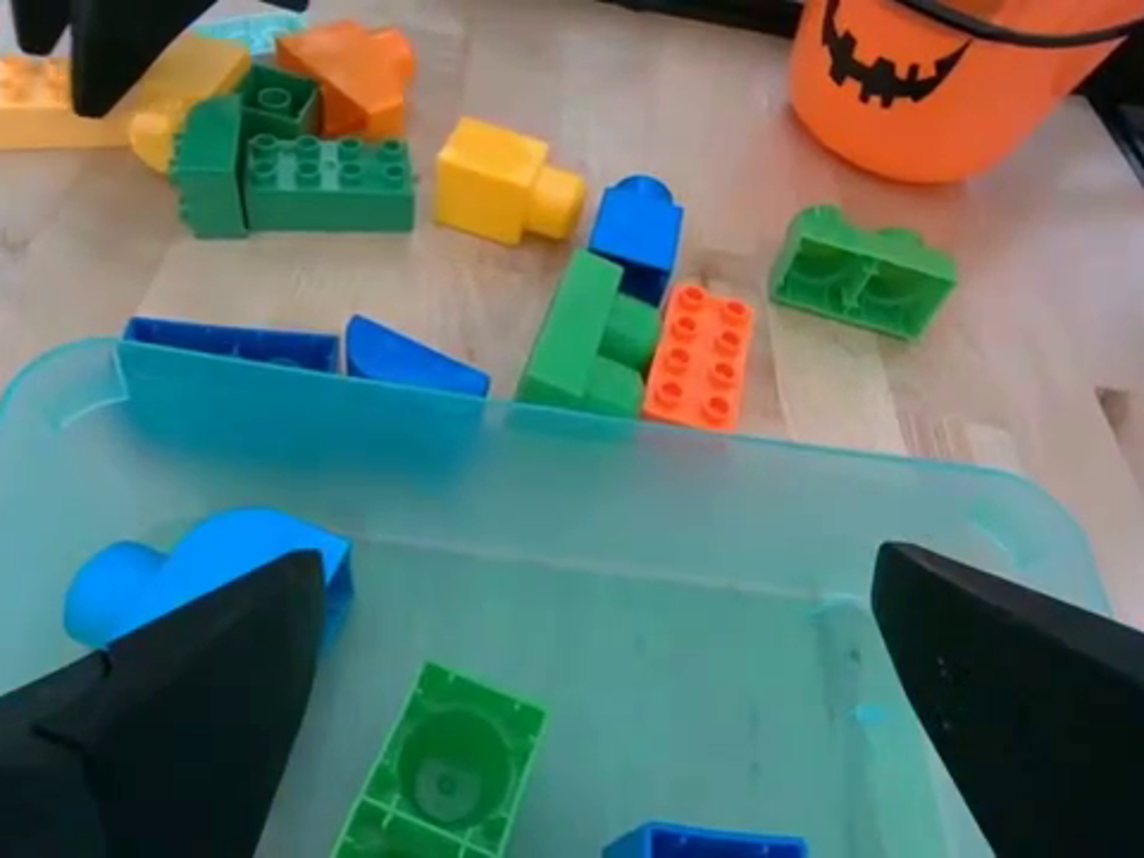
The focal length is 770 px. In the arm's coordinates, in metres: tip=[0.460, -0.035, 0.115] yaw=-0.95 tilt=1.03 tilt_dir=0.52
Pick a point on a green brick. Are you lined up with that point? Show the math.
Green brick: pixel (446, 763)
Going straight down, the gripper lands at: (511, 742)
Error right in the picture ≈ -0.013 m
Error up in the picture ≈ -0.001 m
Picture right, in the arm's axes = (cos(yaw), sin(yaw)) = (cos(-0.95), sin(-0.95)) = (0.582, -0.813)
Picture up, in the arm's axes = (-sin(yaw), cos(yaw)) = (0.813, 0.582)
Move = error right · picture right + error up · picture up = -0.013 · (0.582, -0.813) + (-0.001) · (0.813, 0.582) = (-0.008, 0.010) m
Goal = tip + move = (0.460, -0.035) + (-0.008, 0.010) = (0.452, -0.025) m
Length of the move = √((-0.008)² + 0.010²) = 0.013 m
Lined up (within 0.02 m)? 0.013 < 0.02, so yes
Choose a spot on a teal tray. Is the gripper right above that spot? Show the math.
Teal tray: pixel (756, 515)
Going straight down, the gripper lands at: (511, 742)
Error right in the picture ≈ 0.070 m
Error up in the picture ≈ 0.067 m
Picture right, in the arm's axes = (cos(yaw), sin(yaw)) = (cos(-0.95), sin(-0.95)) = (0.582, -0.813)
Picture up, in the arm's axes = (-sin(yaw), cos(yaw)) = (0.813, 0.582)
Move = error right · picture right + error up · picture up = 0.070 · (0.582, -0.813) + 0.067 · (0.813, 0.582) = (0.095, -0.018) m
Goal = tip + move = (0.460, -0.035) + (0.095, -0.018) = (0.555, -0.053) m
Length of the move = √(0.095² + (-0.018)²) = 0.097 m
Lined up (within 0.02 m)? 0.097 ≥ 0.02, so no
